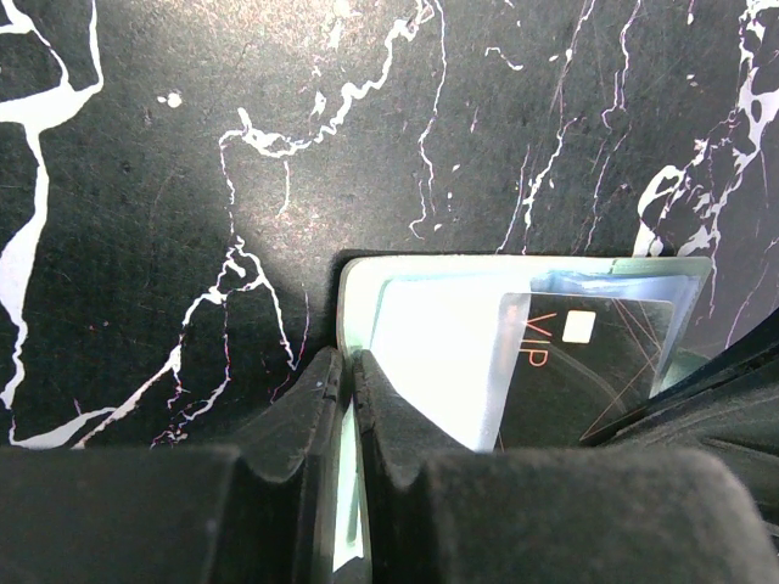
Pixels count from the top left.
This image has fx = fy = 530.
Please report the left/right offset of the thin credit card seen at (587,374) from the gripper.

0.08 m right

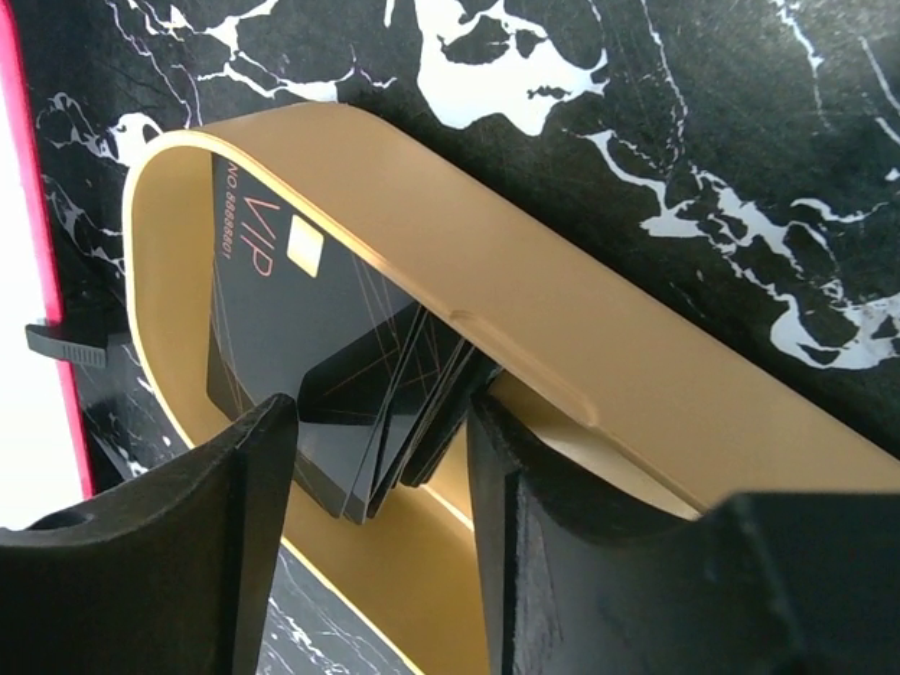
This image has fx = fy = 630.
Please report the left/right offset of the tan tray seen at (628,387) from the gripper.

0.04 m right

